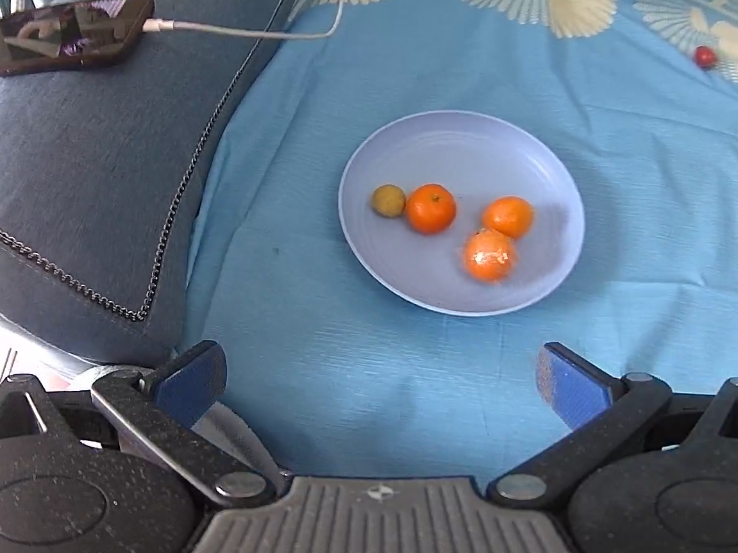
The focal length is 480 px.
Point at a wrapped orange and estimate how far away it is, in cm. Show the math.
Position in the image: (489, 255)
Edge pixels: (464, 248), (513, 264)
Size in the image = √((513 − 464)² + (264 − 248)²) = 52 px
Real size ≈ 3.8 cm
Depth = focal length × real size ÷ size in the image = 480 × 3.8 ÷ 52 = 35.1 cm
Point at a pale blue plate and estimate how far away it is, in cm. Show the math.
Position in the image: (550, 181)
Edge pixels: (340, 184), (582, 242)
Size in the image = √((582 − 340)² + (242 − 184)²) = 249 px
Real size ≈ 19.9 cm
Depth = focal length × real size ÷ size in the image = 480 × 19.9 ÷ 249 = 38.4 cm
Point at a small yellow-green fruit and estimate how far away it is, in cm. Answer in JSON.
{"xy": [389, 201], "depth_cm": 37.4}
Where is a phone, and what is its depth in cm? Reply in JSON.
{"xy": [60, 38], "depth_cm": 27.2}
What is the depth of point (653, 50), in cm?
52.1
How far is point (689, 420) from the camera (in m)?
0.078
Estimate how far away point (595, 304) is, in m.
0.348
